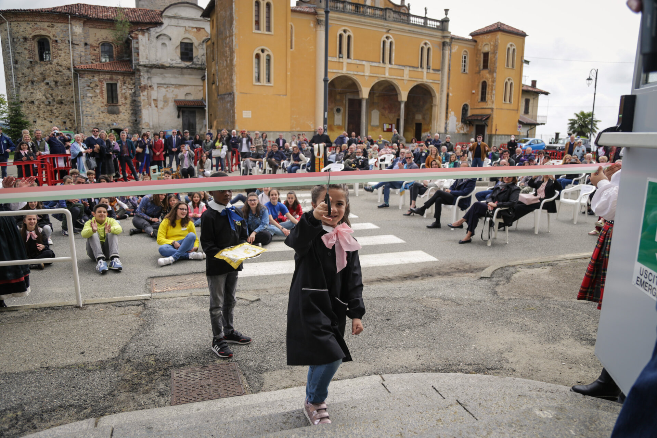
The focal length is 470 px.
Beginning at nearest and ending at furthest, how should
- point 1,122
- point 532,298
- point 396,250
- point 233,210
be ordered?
point 233,210, point 532,298, point 396,250, point 1,122

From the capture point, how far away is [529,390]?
11.7 feet

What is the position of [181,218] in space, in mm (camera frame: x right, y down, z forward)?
(-2752, -3, 8695)

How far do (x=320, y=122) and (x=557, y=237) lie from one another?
92.7 feet

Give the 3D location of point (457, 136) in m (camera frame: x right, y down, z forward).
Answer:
(12.72, -8.14, 45.84)

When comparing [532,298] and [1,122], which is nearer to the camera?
[532,298]

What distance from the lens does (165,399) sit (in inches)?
149

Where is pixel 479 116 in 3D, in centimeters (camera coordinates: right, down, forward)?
(1472, -997, 4544)

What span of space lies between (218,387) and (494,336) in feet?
9.47

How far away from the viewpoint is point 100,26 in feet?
141

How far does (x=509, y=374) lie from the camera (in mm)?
4176

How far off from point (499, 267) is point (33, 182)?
25.7 feet

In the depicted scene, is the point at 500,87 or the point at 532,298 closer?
the point at 532,298

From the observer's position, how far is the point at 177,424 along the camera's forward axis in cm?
329

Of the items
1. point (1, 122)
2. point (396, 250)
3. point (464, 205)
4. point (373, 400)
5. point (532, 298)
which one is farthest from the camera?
point (1, 122)

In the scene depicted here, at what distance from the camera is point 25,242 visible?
7512 millimetres

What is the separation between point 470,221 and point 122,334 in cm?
729

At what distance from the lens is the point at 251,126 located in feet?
108

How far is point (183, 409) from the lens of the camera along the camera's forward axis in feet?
11.7

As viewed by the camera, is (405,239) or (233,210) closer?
(233,210)

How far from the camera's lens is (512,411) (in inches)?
125

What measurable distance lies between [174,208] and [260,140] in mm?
14581

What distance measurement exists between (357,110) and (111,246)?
36784 mm
